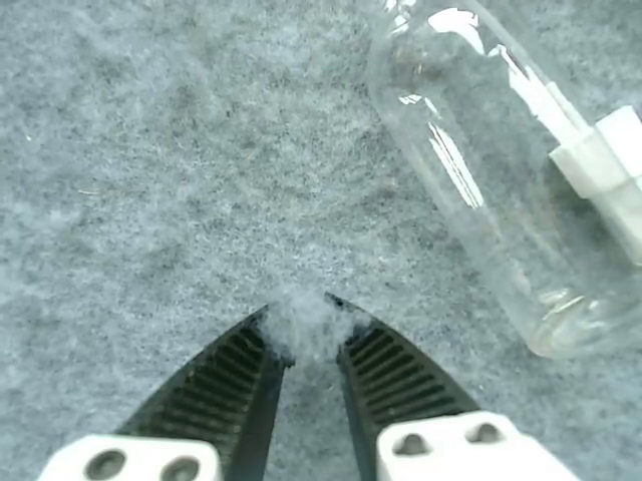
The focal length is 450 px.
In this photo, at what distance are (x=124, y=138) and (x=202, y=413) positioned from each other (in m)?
0.09

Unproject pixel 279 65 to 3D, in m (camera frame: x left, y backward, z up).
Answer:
(0.013, -0.143, 0.055)

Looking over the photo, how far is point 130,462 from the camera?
69mm

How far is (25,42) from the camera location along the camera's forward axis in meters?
0.15

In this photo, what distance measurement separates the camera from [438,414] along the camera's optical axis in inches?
3.27

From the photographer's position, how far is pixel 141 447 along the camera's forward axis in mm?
72

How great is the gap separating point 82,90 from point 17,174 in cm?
3.3

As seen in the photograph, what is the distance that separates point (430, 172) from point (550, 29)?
0.06 metres

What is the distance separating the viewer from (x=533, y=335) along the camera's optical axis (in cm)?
13.6

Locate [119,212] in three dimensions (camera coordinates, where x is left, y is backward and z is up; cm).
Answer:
(6.2, -14.1, 0.8)

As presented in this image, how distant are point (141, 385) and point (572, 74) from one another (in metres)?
0.16

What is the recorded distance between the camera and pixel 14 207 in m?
0.14

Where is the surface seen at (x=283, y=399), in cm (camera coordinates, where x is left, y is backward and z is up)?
(1.1, -13.5, -4.7)

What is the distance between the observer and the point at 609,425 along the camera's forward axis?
0.438 feet

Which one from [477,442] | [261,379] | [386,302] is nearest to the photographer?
[477,442]

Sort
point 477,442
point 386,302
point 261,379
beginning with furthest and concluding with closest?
point 386,302 > point 261,379 > point 477,442

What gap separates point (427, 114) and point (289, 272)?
0.07m

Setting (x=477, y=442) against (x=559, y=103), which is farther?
(x=559, y=103)

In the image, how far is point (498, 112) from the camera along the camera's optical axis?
0.463ft

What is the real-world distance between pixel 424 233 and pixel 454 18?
69 mm

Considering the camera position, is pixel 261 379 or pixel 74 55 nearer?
pixel 261 379

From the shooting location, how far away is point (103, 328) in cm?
13.8
